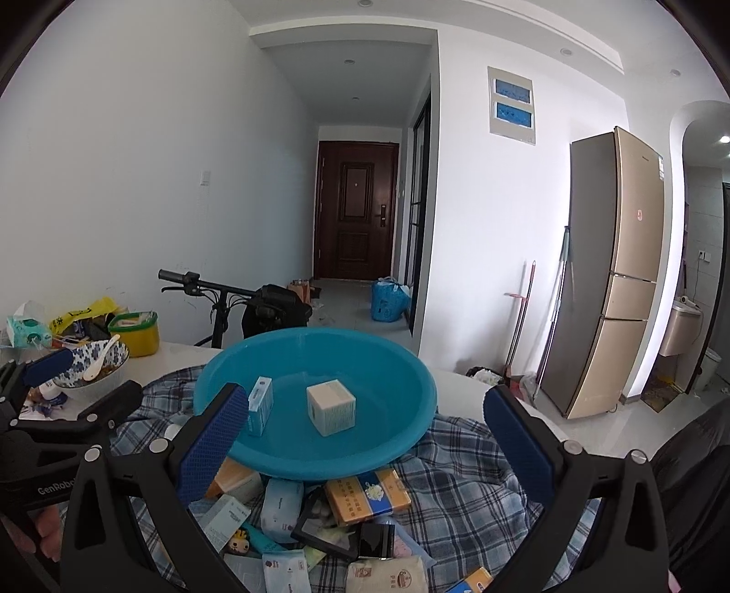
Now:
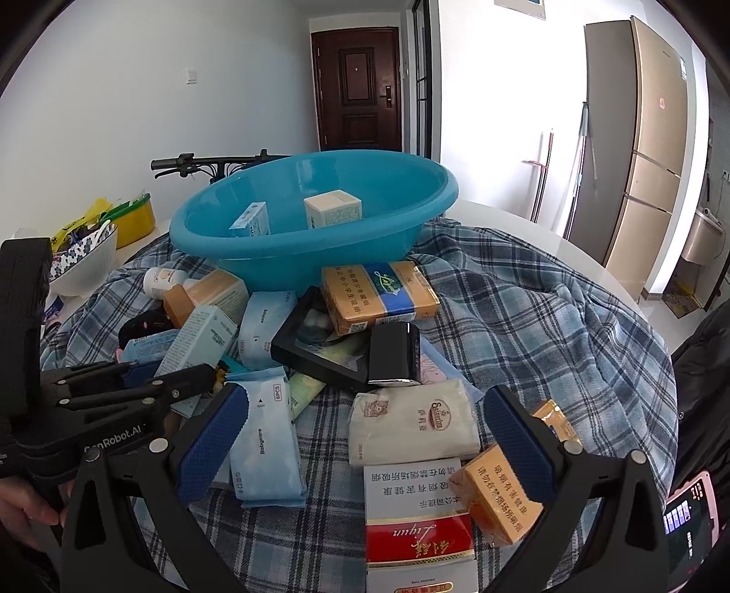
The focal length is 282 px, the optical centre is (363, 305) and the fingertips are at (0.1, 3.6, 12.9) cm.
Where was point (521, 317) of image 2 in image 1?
[474, 503]
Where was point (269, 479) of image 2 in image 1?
out of view
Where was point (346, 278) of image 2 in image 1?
[345, 490]
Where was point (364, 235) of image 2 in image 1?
[359, 469]
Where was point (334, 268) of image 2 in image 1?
[336, 480]
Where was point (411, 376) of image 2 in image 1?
[387, 556]
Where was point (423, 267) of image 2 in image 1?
[401, 466]
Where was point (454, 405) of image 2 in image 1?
[414, 574]
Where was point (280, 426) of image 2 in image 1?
[303, 583]
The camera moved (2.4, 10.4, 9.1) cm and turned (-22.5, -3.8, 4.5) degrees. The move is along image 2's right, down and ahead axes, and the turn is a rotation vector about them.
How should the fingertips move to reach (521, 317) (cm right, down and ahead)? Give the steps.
Match in image 1: (474, 503)
Lens distortion: too large to triangulate
Depth by eye ~ 23.0 cm
Right of the camera ~ 14.6 cm
Down from the camera ~ 1.1 cm
From the fingertips = (right, down, depth) - fingertips = (14.6, 1.1, 23.0) - (0.1, 3.6, 12.9) = (14.5, -2.5, 10.1) cm
Would closing now pinch that exact spot? no
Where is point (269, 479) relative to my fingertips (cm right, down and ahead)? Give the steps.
Match in image 1: out of view, so can't triangulate
Depth by eye ~ 12.9 cm
Right of the camera ~ -5.2 cm
Down from the camera ~ 9.7 cm
From the fingertips = (right, down, depth) - fingertips = (-5.2, 9.7, 12.9) - (0.1, 3.6, 12.9) = (-5.3, 6.1, 0.0) cm
Would closing now pinch that exact spot? no
